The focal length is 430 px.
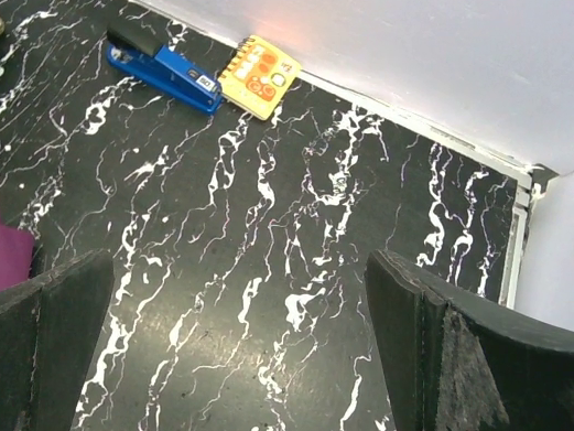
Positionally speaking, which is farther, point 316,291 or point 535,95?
point 535,95

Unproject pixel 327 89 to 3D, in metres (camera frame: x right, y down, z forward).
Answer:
(0.055, -0.170, 0.587)

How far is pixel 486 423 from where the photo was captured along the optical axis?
7.7 cm

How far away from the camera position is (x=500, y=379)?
72 mm

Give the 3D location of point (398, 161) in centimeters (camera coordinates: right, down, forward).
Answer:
(14.6, -7.1, 57.7)

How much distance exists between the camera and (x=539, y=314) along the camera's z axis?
55.6cm

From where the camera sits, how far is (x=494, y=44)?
487 millimetres

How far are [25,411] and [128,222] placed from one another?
0.39 metres

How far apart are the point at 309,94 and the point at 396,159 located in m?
0.14

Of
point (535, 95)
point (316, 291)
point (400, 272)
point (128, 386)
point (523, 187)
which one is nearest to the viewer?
point (400, 272)

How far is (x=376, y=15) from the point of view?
49.8 centimetres

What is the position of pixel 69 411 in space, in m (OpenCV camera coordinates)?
(-0.057, 0.051, 0.110)

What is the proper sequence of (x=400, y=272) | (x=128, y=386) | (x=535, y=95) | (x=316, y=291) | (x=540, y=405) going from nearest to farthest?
(x=540, y=405) < (x=400, y=272) < (x=128, y=386) < (x=316, y=291) < (x=535, y=95)

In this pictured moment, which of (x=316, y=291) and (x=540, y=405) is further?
(x=316, y=291)

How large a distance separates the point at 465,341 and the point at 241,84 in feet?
1.65

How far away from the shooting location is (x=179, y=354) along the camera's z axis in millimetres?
430

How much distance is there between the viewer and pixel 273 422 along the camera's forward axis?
433 millimetres

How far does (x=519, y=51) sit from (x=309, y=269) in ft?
1.10

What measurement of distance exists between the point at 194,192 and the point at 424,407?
16.46 inches

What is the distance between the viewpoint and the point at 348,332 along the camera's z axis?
48.3 cm

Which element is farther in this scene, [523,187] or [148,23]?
[523,187]

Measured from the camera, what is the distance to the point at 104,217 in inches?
17.91

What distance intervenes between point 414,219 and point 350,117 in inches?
6.22
